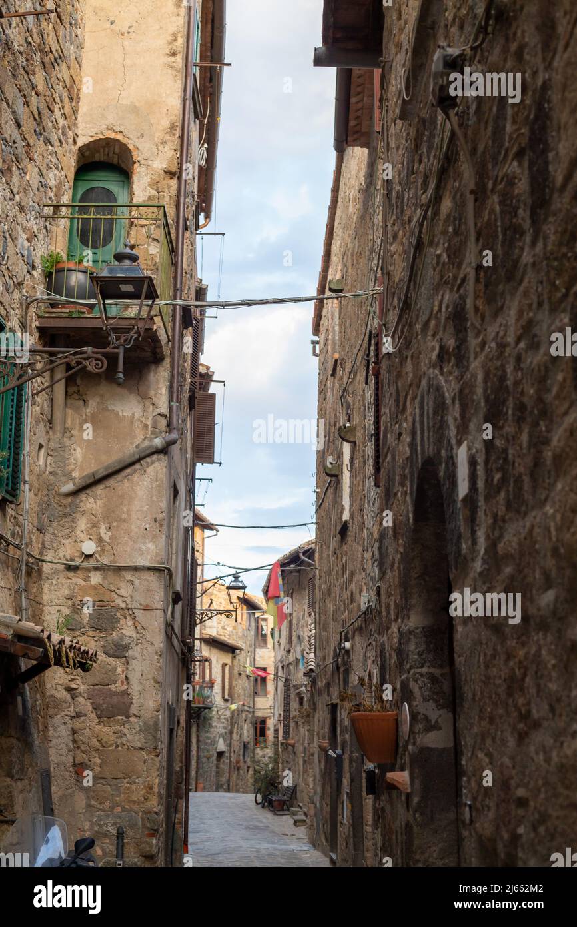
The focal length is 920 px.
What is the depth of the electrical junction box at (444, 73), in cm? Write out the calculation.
Edges: (450, 48), (444, 113)
Physical size ≈ 22.6 cm
Size in the image = sqrt((450 - 444)^2 + (113 - 48)^2) = 65 px
Depth = focal length * physical size / size in the image = 920 * 22.6 / 65 = 319.9 cm
